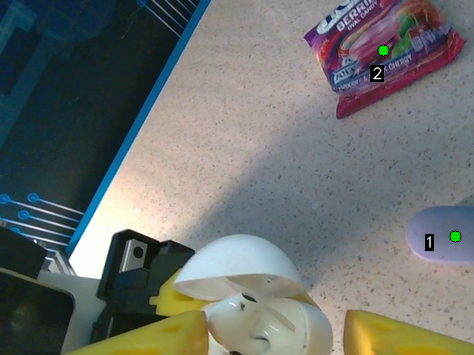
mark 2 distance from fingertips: 0.295 m
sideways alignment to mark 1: right 0.124 m
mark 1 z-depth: 0.223 m
